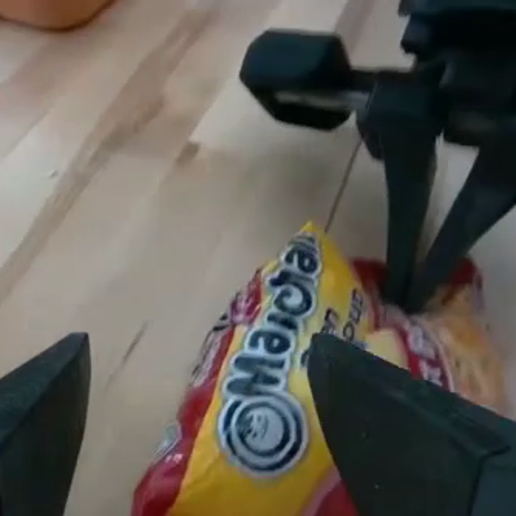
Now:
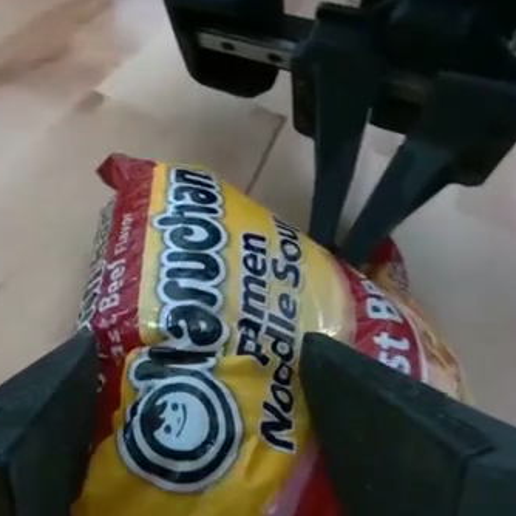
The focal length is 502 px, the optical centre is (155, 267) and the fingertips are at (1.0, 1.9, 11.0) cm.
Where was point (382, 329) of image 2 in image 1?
[422, 361]
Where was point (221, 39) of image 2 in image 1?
[296, 97]
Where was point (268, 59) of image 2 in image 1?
[340, 107]
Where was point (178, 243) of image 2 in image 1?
[278, 304]
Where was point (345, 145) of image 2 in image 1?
[414, 188]
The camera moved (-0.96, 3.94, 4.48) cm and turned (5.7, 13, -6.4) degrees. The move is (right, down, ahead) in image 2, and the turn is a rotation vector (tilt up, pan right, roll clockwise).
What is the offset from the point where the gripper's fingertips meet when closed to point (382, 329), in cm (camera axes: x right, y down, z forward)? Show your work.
Match in image 1: (422, 361)
Lens distortion: small
Corrected for the turn = (422, 361) rotated by (-5.7, -13, 6.4) degrees = (281, 425)
Disparity in x = 281 - 382 = -101 px
Pixels from centre = 281 - 155 = 126 px
Depth = (focal length * move right - pixels from centre * move ahead) / disparity = (502 * (-0.96) - 126 * 4.48) / (-101) = (-481.92 - 564.48) / (-101) = -1046.4 / (-101) = 10.4 cm
Right of the camera = (x - centre x) * depth / focal length = (382 - 155) * 10.4 / 502 = 4.7 cm
Down from the camera = (y - centre y) * depth / focal length = (329 - 267) * 10.4 / 502 = 1.3 cm
Offset = (right, down, depth) - fingertips = (4.7, 1.3, 10.4) - (1.0, 1.9, 11.0) = (3.7, -0.6, -0.6) cm
Between the fingers? maybe
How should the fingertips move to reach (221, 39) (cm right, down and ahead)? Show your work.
Match in image 1: (296, 97)
Lens distortion: small
Corrected for the turn = (296, 97) rotated by (-5.7, -13, 6.4) degrees = (191, 166)
Disparity in y = 166 - 39 = 127 px
Pixels from centre = 166 - 267 = -101 px
Depth = (focal length * move down - pixels from centre * move ahead) / disparity = (502 * 3.94 - (-101) * 4.48) / 127 = (1977.88 - (-452.48)) / 127 = 2430.36 / 127 = 19.1 cm
Right of the camera = (x - centre x) * depth / focal length = (221 - 155) * 19.1 / 502 = 2.5 cm
Down from the camera = (y - centre y) * depth / focal length = (39 - 267) * 19.1 / 502 = -8.7 cm
Offset = (right, down, depth) - fingertips = (2.5, -8.7, 19.1) - (1.0, 1.9, 11.0) = (1.5, -10.6, 8.1) cm
Between the fingers? no
